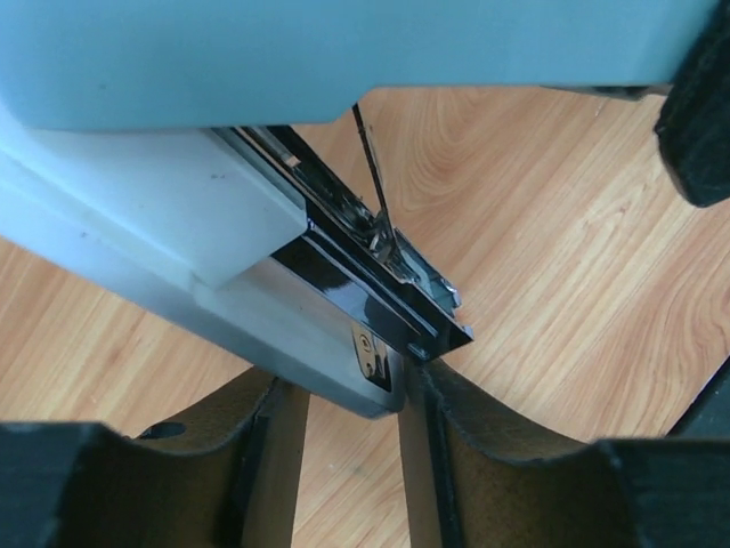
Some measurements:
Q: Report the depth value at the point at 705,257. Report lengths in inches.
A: 9.3in
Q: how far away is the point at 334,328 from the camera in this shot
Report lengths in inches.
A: 3.9in
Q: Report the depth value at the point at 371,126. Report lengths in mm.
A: 253mm
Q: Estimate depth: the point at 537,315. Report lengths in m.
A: 0.244m
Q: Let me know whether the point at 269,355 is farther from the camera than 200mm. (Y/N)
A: N
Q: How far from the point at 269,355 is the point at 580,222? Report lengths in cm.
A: 20.5cm
